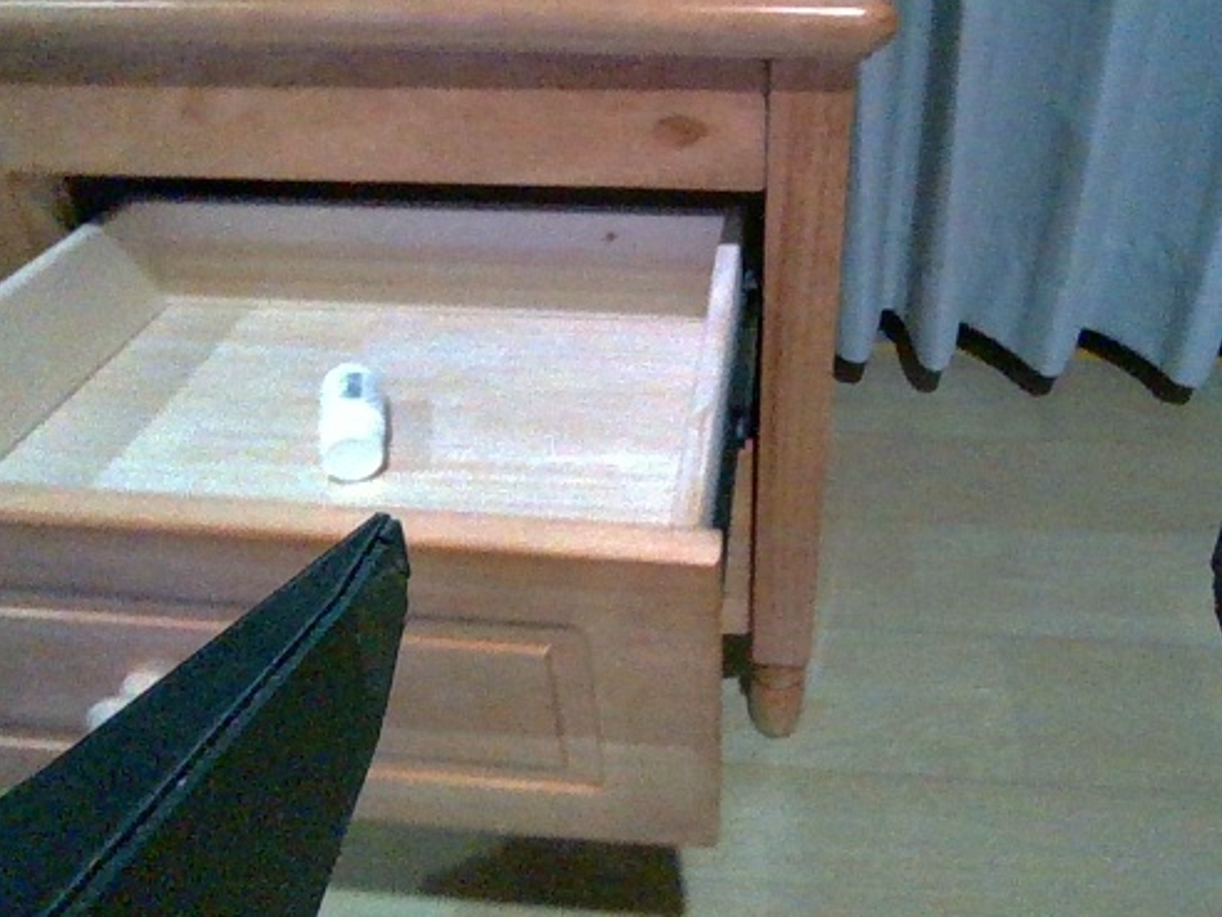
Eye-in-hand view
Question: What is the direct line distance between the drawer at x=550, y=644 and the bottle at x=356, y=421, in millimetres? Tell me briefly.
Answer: Best guess: 148 mm.

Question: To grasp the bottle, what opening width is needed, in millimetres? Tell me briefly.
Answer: Something like 28 mm.

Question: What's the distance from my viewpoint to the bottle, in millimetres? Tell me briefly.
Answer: About 401 mm from the camera.

